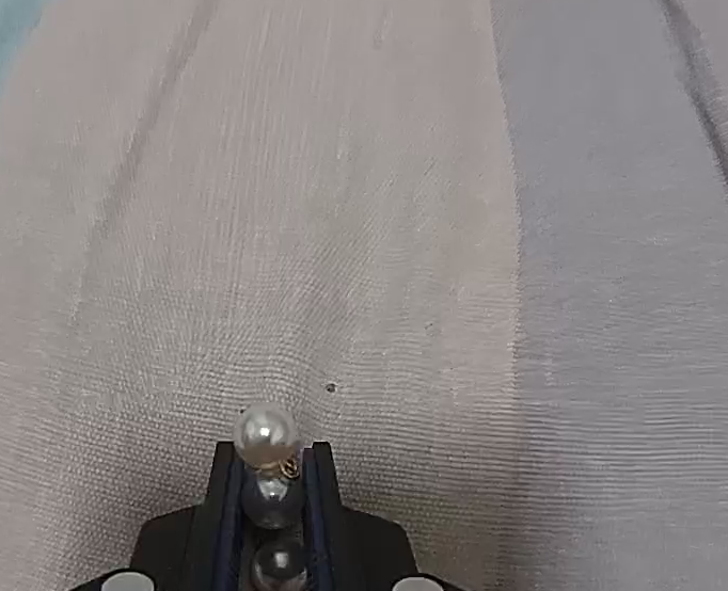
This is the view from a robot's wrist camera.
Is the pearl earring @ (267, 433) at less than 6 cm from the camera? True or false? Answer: false
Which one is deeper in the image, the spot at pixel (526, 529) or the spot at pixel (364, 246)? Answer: the spot at pixel (364, 246)
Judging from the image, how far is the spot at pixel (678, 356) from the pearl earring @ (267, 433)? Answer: roughly 9.7 cm
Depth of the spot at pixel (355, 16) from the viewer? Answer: roughly 18.5 cm
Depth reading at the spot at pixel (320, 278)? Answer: roughly 14.4 cm
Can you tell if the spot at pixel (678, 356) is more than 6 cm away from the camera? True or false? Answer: true
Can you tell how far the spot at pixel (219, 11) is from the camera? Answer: roughly 18.3 cm
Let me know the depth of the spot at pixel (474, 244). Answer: roughly 15.2 cm
